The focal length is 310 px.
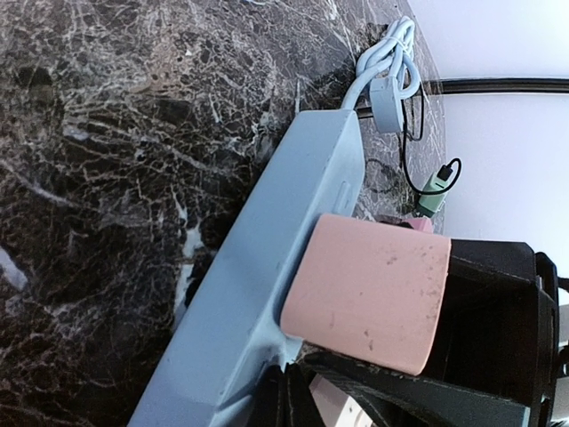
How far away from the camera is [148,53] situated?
0.08 meters

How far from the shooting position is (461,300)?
116mm

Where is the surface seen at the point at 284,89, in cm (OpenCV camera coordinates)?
(0.4, -6.0, 13.8)

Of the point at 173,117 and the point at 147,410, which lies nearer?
the point at 147,410

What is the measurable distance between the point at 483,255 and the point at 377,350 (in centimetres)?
6.0

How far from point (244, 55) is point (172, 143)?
0.172 ft

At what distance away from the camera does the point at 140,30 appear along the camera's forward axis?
0.256 ft

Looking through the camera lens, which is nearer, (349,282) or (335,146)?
(349,282)

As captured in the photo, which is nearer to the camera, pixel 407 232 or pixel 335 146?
pixel 407 232

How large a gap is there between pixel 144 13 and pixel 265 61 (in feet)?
0.20

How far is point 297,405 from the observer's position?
6.6 cm

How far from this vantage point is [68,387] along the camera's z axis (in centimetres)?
6.5

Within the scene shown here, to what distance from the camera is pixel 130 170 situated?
8.2 centimetres

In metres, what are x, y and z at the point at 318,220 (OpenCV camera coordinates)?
(0.013, 0.002, 0.096)

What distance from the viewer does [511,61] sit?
501 millimetres

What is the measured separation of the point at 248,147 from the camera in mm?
121

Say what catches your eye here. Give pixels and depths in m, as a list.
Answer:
- pink square plastic plug (370, 289): 0.078 m
- dark marble table (108, 133): 0.075 m
- pale blue plastic power strip (294, 231): 0.092 m

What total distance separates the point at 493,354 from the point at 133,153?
0.15 meters
